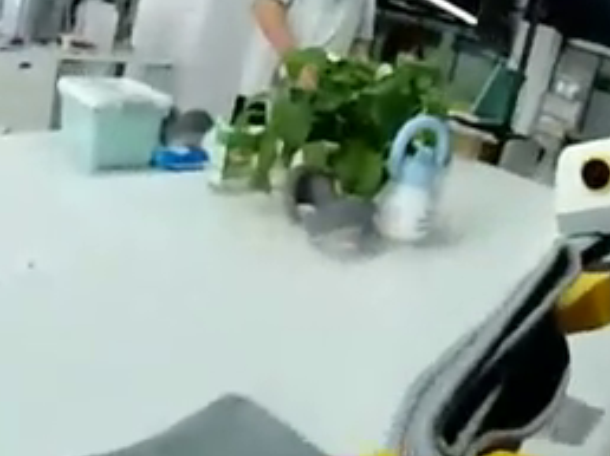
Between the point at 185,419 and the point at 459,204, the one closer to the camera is the point at 185,419.
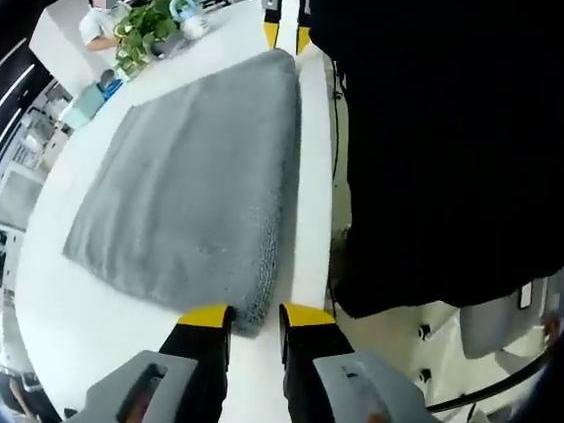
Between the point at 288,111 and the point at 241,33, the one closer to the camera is the point at 288,111.
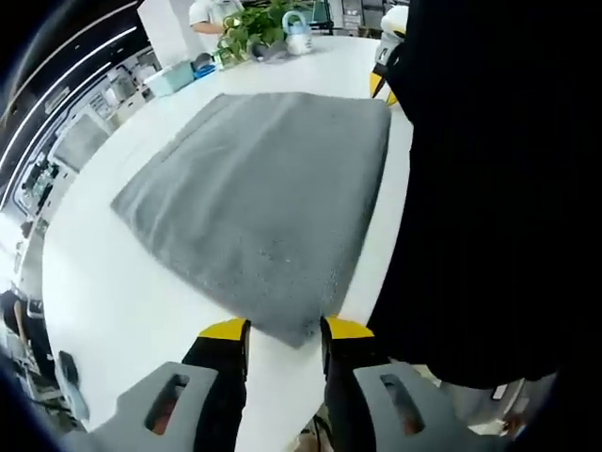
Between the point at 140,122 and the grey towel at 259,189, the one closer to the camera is the grey towel at 259,189.
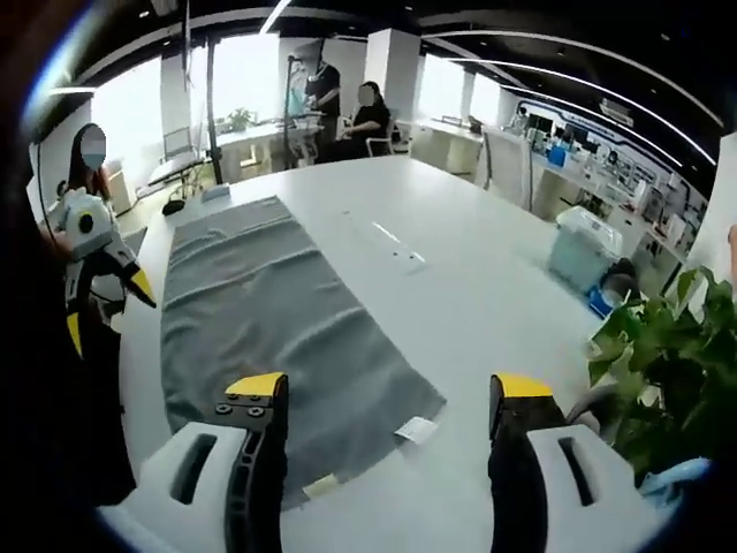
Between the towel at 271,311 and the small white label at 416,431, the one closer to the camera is the small white label.
